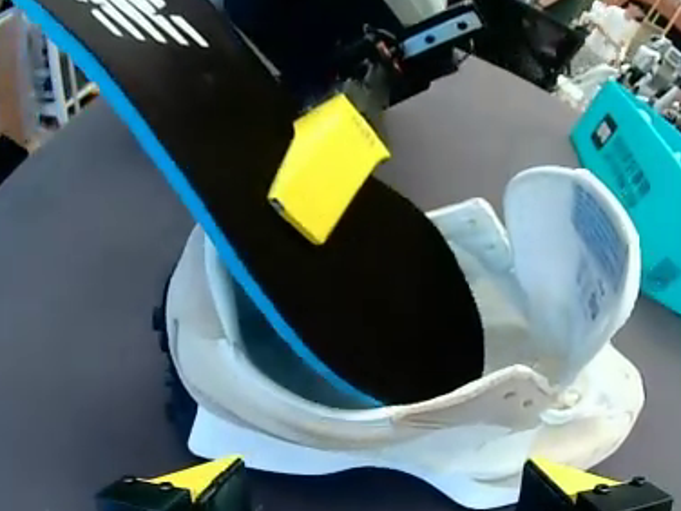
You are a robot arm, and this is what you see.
[request] Estimate the camera's range to the spot at pixel x=680, y=334. No need to be exact.
[reply] 0.32 m
[request] Camera distance of the spot at pixel x=305, y=490? No need to be exact.
[reply] 0.17 m
[request] The spot at pixel x=218, y=89 or the spot at pixel x=247, y=399, farther from camera?
[reply] the spot at pixel x=247, y=399
[request] Find the depth of the spot at pixel x=301, y=298. No need to be exact.
[reply] 0.10 m
[request] How far is it from the spot at pixel x=305, y=490 over to the spot at pixel x=462, y=424? No need to be exact.
[reply] 0.10 m
[request] Estimate how far from the lens the spot at pixel x=462, y=424 is. No need to be exact.
[reply] 0.12 m
